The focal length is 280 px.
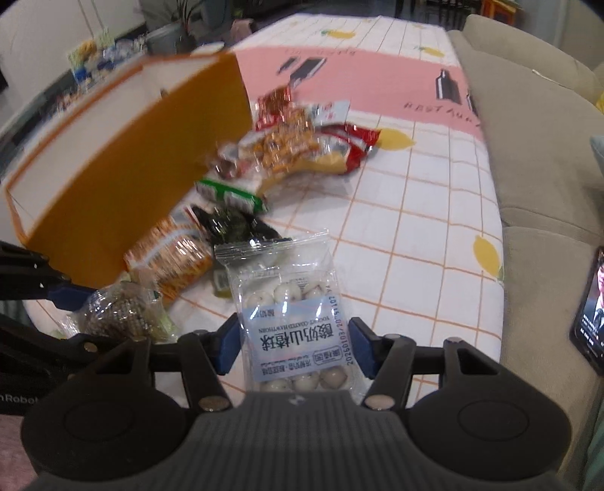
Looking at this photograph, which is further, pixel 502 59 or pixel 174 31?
pixel 174 31

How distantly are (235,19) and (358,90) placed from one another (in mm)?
2886

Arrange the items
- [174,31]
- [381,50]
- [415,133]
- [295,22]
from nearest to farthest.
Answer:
[415,133] < [381,50] < [295,22] < [174,31]

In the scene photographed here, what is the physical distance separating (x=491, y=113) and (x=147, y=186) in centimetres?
50.3

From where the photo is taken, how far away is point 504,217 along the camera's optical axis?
247 mm

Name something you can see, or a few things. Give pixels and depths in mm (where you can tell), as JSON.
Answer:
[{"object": "tablecloth", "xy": [433, 108], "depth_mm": 334}, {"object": "clear yogurt-ball packet", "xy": [292, 313]}, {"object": "checked lemon-print cloth", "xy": [422, 233], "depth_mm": 237}]

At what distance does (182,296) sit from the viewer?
9.12 inches

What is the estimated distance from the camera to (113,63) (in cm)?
112.5

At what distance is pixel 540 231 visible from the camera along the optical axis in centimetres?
22.9

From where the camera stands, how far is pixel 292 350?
130 millimetres

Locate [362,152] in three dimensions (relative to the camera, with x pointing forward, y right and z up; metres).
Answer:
(0.281, 0.069, 0.112)

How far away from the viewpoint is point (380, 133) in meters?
0.31

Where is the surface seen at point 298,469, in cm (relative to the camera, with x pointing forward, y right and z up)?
(3.7, 0.0, -3.5)

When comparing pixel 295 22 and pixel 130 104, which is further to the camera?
pixel 295 22

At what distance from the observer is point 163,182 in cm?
25.8

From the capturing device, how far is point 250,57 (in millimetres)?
513

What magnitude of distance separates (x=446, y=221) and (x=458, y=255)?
3.7 cm

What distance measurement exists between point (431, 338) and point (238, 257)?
0.498 ft
